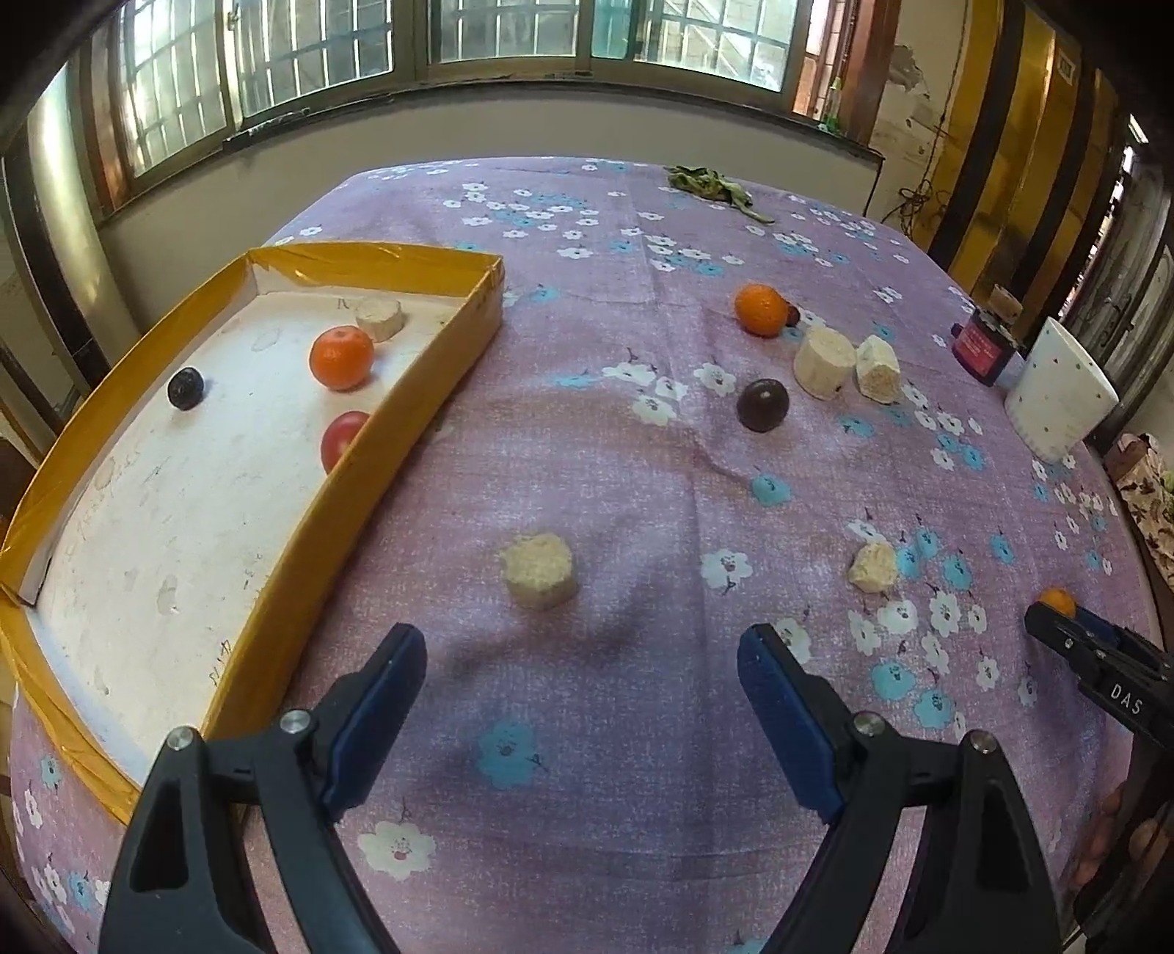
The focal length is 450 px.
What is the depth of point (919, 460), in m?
0.21
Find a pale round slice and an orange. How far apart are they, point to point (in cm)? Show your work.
Pale round slice: pixel (536, 564), depth ≈ 15.0 cm
Orange: pixel (340, 352), depth ≈ 19.3 cm
Gap across the image ≈ 14.2 cm
Depth gap = 19.3 - 15.0 = 4.3 cm
Total distance = sqrt(gap across the image^2 + depth gap^2) = sqrt(14.2^2 + 4.3^2) = 14.8 cm
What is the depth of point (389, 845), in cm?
10.5
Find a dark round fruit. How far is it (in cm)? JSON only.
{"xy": [764, 402], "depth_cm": 20.2}
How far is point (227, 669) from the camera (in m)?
0.10
